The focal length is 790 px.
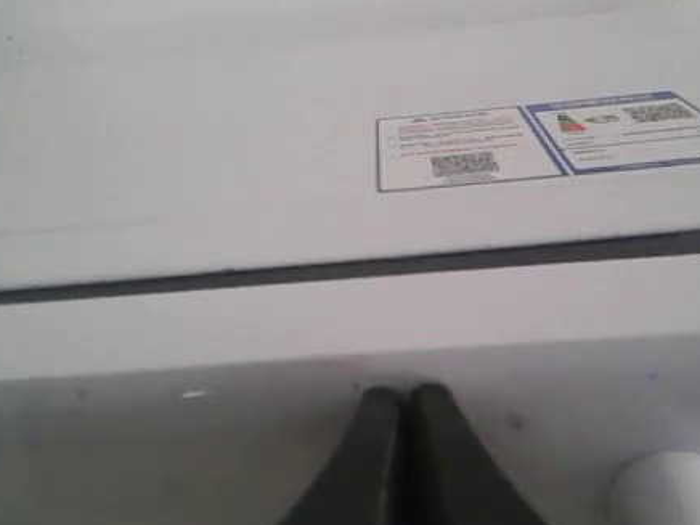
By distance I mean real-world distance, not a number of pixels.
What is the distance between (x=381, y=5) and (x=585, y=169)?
0.26 meters

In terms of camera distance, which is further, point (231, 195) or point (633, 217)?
point (231, 195)

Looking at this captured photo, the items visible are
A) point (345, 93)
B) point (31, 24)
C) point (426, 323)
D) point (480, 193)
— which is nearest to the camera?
point (426, 323)

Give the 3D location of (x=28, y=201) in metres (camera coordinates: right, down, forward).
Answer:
(-0.082, -0.016, 0.212)

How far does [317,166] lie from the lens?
0.21 meters

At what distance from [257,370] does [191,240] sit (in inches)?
2.34

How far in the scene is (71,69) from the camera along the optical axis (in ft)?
1.28

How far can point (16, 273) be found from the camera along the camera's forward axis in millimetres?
171

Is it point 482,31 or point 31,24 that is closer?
point 482,31

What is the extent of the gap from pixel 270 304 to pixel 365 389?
0.03 metres

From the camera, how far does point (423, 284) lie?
0.14m

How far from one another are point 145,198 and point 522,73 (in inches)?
5.91

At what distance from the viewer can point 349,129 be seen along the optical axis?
0.24 meters

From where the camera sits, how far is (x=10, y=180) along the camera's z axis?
9.05 inches

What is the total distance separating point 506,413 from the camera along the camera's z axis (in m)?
0.12

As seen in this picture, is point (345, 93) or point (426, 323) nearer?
point (426, 323)

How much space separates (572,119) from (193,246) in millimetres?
115

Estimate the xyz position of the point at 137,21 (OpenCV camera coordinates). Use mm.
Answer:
(-111, -126, 421)

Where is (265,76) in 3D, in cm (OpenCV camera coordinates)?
(-3.5, -7.8, 33.1)

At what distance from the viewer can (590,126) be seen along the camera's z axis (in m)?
0.21

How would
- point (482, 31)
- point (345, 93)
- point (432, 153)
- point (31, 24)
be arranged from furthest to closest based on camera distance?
point (31, 24) > point (482, 31) > point (345, 93) > point (432, 153)

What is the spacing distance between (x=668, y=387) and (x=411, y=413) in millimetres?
40

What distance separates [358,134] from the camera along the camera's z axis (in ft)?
0.77
